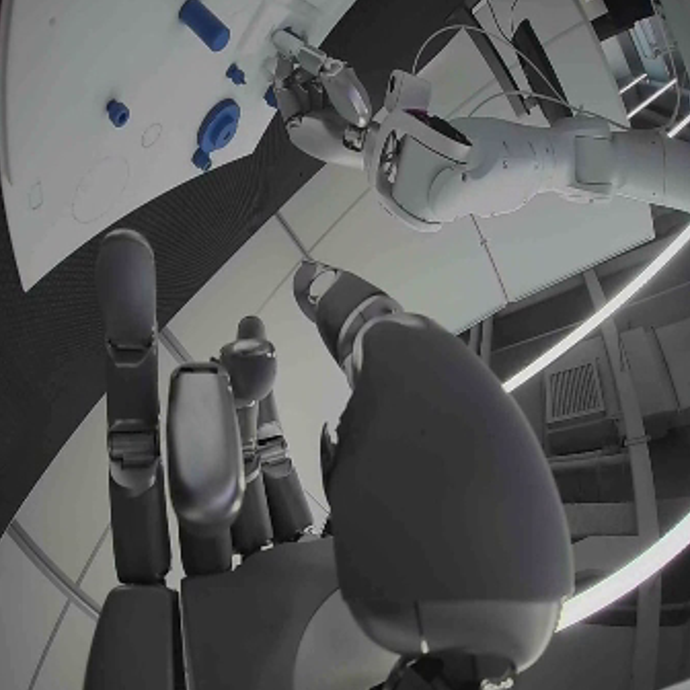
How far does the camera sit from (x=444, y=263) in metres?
1.66

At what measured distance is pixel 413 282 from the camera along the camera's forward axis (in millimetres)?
1756

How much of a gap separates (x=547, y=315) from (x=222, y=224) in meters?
3.46

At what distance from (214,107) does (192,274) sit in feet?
1.80

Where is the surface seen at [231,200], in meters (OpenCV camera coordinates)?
(-0.249, -0.265, 0.565)

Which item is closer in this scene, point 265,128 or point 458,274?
point 265,128

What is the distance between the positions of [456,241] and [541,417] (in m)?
1.92

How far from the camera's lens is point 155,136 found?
20.1cm

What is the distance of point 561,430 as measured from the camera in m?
2.02

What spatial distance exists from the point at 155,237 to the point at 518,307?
3.94 metres

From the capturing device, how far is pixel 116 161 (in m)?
0.17

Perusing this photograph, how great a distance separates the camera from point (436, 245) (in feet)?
5.40

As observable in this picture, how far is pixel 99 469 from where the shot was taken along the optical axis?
2.940ft

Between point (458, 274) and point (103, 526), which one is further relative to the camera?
point (458, 274)

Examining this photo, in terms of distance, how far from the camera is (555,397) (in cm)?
212.8

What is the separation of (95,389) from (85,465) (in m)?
0.77

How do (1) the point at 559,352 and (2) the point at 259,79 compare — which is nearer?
(2) the point at 259,79

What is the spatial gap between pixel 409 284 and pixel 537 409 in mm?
1900

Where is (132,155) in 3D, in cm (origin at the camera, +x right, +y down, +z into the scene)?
(-18.9, -14.7, 18.9)

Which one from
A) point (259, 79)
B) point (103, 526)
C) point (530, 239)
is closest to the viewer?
point (259, 79)

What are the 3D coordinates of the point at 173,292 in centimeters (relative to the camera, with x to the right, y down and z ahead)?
(-46.2, -12.4, 66.7)

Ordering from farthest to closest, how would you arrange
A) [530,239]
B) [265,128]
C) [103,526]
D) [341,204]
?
[341,204] > [530,239] > [103,526] > [265,128]

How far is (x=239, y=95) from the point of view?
0.27m
